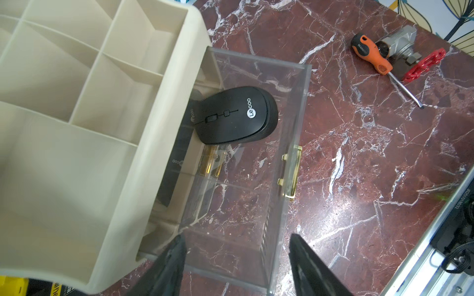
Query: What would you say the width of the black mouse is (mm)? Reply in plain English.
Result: Around 56 mm across.
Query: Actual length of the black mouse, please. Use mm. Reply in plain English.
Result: Looks like 98 mm.
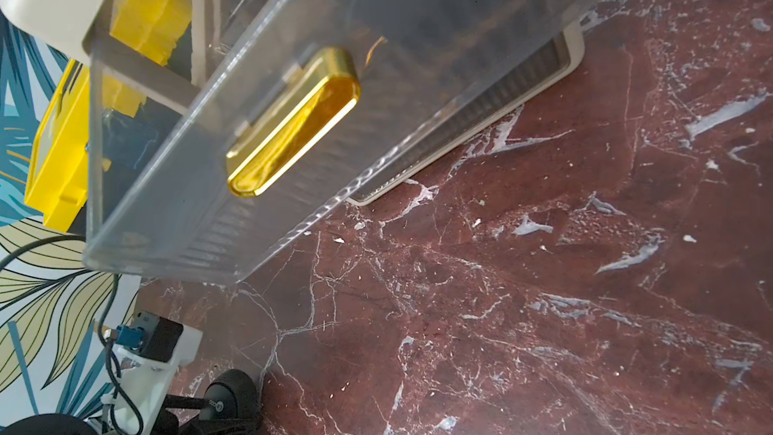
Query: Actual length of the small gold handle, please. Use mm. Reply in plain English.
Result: Looks like 49 mm.
